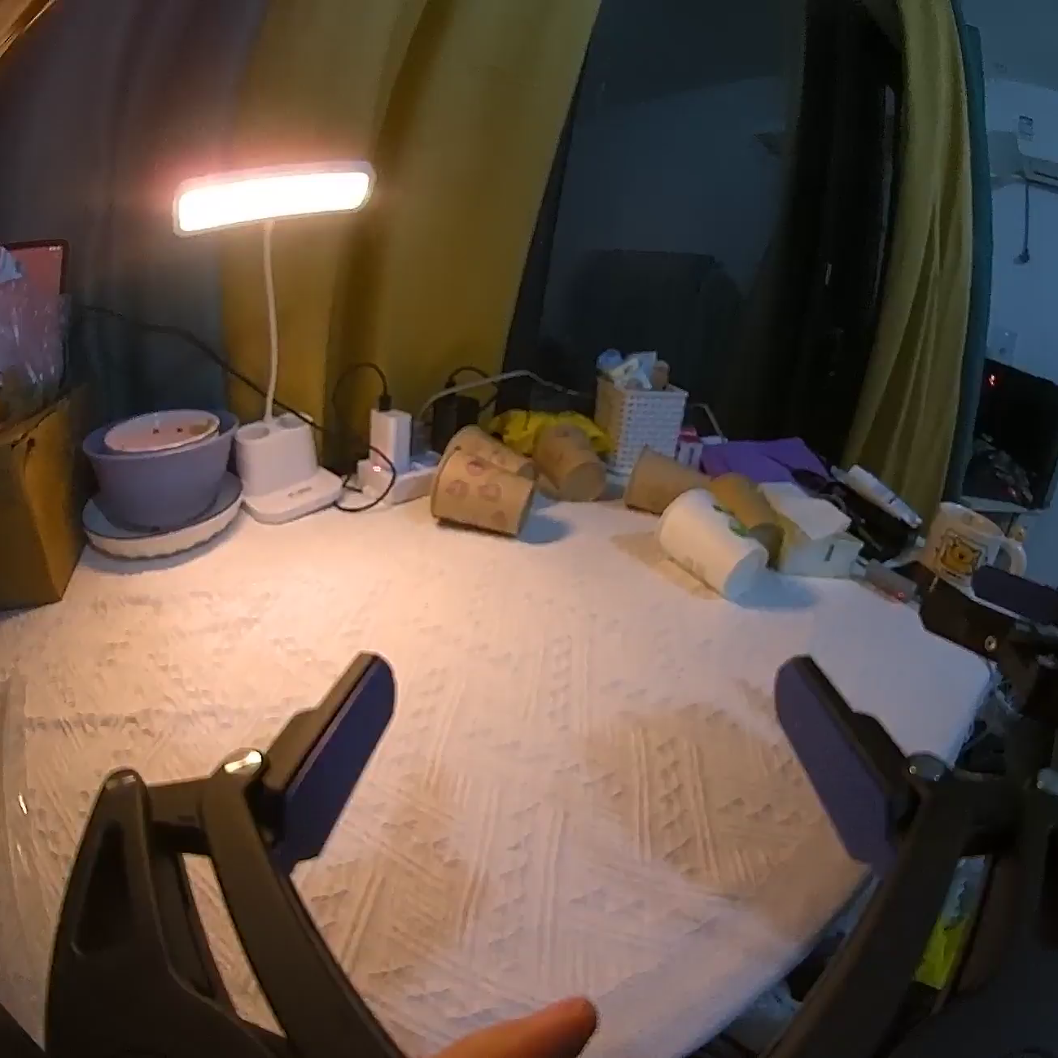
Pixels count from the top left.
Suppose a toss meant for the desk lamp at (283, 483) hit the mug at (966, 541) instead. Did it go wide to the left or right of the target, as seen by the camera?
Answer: right
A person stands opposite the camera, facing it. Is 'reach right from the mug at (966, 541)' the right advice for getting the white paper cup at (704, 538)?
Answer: yes
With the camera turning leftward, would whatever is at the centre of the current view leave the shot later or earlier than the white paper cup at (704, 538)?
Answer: later
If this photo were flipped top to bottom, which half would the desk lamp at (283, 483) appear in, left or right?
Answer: left
